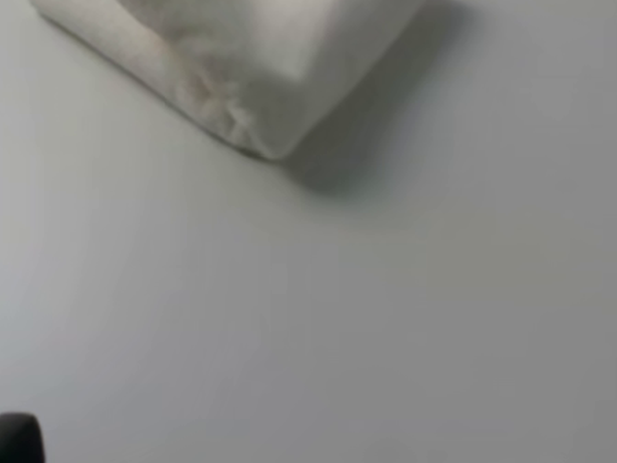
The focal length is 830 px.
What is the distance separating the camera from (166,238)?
442 mm

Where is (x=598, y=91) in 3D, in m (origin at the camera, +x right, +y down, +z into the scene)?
(0.169, -0.082, 0.484)

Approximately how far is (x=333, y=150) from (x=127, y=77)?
0.443ft

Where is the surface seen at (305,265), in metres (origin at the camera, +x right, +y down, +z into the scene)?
(-0.001, 0.018, 0.430)

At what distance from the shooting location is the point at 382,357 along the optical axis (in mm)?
399

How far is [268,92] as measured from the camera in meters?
0.43

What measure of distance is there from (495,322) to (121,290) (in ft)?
0.61

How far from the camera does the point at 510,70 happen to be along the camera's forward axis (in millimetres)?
496

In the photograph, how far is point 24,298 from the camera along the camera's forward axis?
0.43 meters

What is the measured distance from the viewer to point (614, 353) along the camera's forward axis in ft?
1.31

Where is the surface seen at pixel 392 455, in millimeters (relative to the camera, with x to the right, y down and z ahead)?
(38, 100, 376)

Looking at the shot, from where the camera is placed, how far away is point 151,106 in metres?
0.49

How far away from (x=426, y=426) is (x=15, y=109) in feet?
0.97

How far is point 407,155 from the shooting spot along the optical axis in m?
0.47

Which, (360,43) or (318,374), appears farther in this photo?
(360,43)

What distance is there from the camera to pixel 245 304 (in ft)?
1.38

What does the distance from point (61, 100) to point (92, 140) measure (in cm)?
3.7

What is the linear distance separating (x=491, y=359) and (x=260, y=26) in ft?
0.71

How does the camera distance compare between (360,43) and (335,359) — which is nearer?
(335,359)

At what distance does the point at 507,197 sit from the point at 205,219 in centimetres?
16.3
